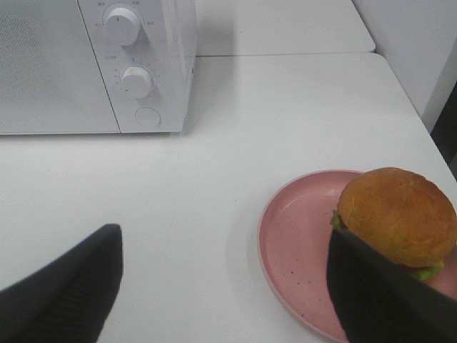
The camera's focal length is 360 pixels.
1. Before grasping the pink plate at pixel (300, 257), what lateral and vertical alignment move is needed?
right: 8.3 cm / down: 16.8 cm
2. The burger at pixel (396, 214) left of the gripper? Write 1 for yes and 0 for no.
0
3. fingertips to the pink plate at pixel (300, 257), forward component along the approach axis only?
22.3 cm
